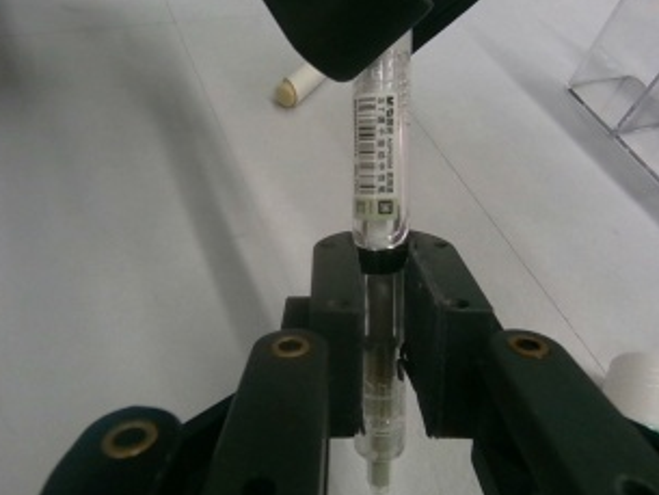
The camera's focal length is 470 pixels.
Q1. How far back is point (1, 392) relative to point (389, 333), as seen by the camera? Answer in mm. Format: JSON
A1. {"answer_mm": 41}

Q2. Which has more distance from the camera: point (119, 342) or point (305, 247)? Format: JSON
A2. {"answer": "point (305, 247)"}

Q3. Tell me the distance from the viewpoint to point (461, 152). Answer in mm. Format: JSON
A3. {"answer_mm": 219}

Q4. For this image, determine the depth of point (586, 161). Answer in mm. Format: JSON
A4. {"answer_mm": 228}

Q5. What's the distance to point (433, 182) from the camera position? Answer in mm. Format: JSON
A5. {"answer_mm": 205}

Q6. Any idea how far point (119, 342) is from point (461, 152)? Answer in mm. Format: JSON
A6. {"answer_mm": 164}

